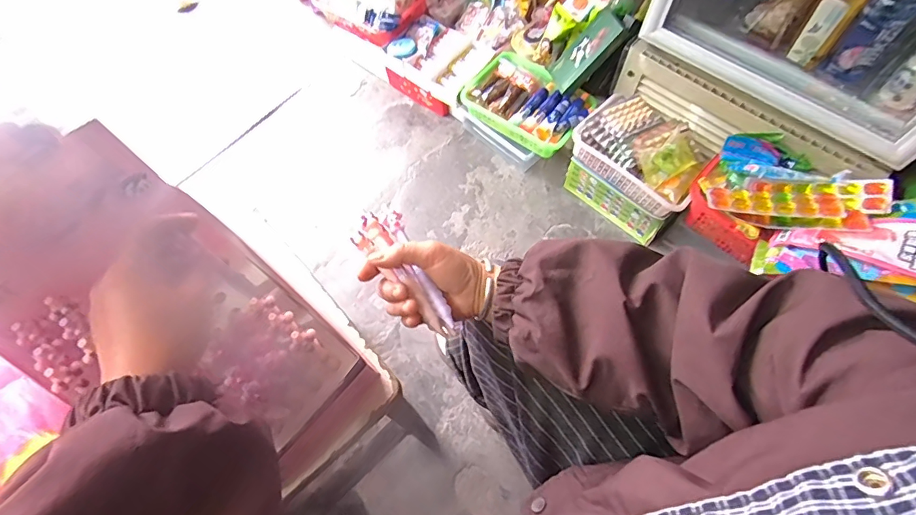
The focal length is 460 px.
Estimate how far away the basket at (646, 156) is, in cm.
97.0
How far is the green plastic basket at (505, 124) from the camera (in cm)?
107.9
